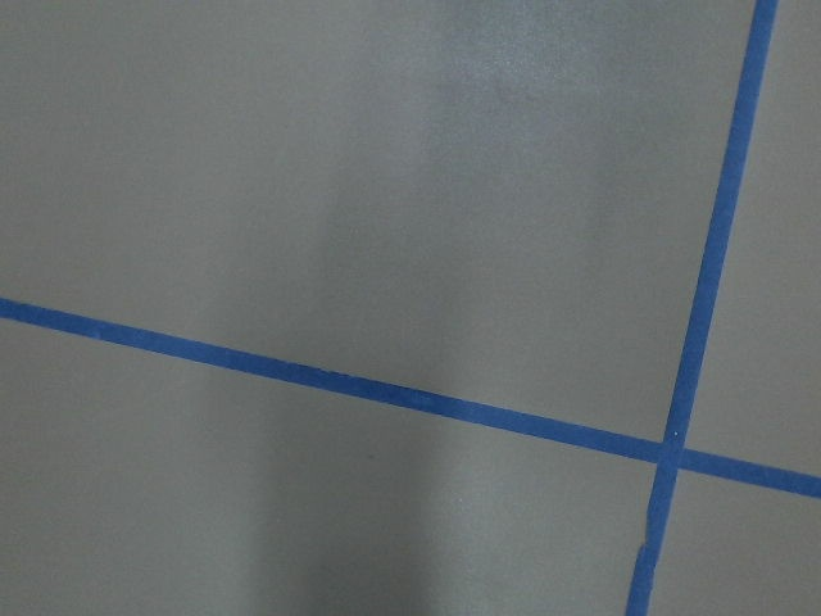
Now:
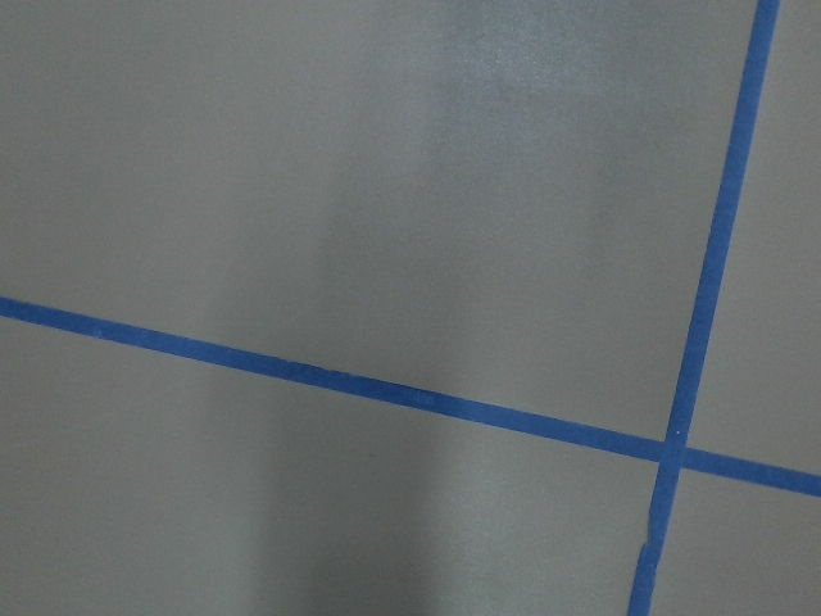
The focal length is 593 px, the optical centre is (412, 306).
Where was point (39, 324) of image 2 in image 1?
[37, 325]
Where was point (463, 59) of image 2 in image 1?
[461, 60]
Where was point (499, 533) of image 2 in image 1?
[497, 534]
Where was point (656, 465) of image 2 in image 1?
[654, 466]
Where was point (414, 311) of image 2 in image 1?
[413, 312]
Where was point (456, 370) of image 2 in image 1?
[454, 371]
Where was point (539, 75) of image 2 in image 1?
[537, 76]
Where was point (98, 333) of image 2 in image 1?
[96, 334]
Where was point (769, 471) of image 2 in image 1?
[767, 472]
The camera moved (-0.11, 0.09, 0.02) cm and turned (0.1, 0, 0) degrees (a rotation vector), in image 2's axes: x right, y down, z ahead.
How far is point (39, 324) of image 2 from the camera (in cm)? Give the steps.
Match in image 1: (37, 325)
Lens distortion: small
Without the rotation = (37, 325) rotated by (-0.1, 0, 0) degrees = (37, 326)
Parallax in x = 37 - 39 = -2 px, too small to triangulate
Depth ~ 30.7 cm
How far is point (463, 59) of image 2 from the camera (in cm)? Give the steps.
Match in image 1: (461, 60)
Lens distortion: small
Without the rotation = (461, 60) rotated by (-0.1, 0, 0) degrees = (461, 61)
Parallax in x = 461 - 463 = -2 px, too small to triangulate
Depth ~ 29.2 cm
